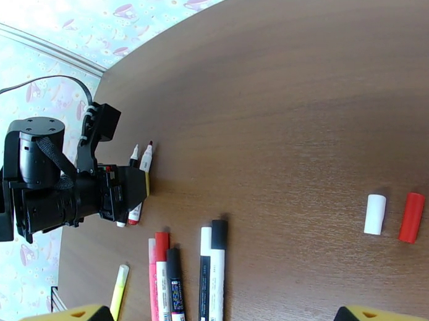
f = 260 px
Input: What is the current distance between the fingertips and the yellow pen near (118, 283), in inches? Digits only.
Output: 13.7
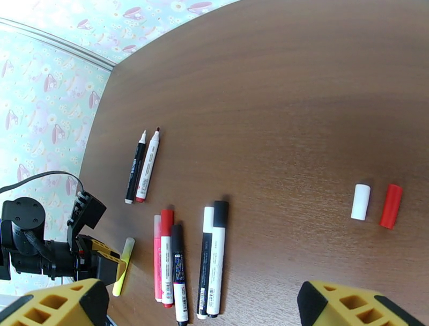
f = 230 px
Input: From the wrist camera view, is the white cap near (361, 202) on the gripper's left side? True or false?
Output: False
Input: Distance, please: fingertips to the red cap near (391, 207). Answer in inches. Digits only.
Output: 6.6
